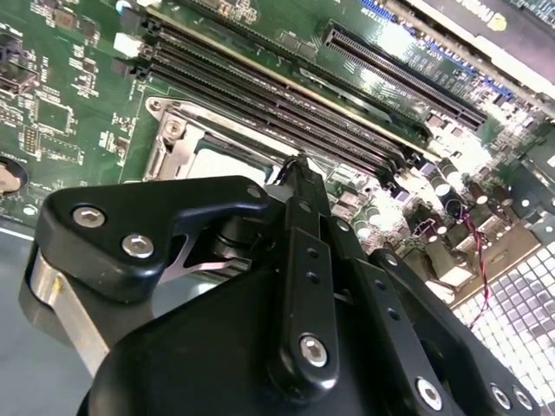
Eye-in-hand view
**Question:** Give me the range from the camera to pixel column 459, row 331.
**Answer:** 96 mm

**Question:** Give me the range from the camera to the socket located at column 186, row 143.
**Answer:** 177 mm

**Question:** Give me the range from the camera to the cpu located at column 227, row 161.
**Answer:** 182 mm

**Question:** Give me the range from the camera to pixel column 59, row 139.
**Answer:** 183 mm

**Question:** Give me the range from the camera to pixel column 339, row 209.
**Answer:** 206 mm

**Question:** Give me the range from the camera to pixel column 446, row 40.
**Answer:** 87 mm

